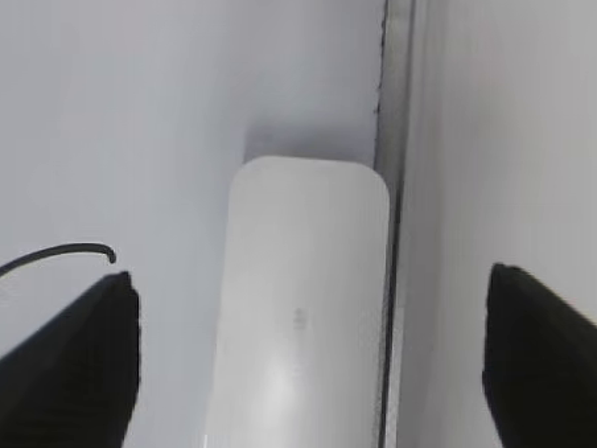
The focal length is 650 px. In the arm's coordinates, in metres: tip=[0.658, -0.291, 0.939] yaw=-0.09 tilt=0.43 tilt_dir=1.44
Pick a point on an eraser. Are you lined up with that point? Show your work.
Eraser: at (311, 276)
Spot straight below the gripper: (297, 242)
Gap right in the image ≈ 0.005 m
Gap up in the image ≈ -0.015 m
Image right, in the arm's axes = (cos(yaw), sin(yaw)) = (cos(-0.09), sin(-0.09)) = (0.996, -0.090)
Image up, in the arm's axes = (-sin(yaw), cos(yaw)) = (0.090, 0.996)
Move = gap right * image right + gap up * image up = 0.005 * (0.996, -0.090) + (-0.015) * (0.090, 0.996) = (0.004, -0.015) m
New position = tip + move = (0.658, -0.291) + (0.004, -0.015) = (0.662, -0.306) m
Distance to move = sqrt(0.004^2 + (-0.015)^2) = 0.016 m
Lined up (within 0.02 m)? 0.016 < 0.02, so yes
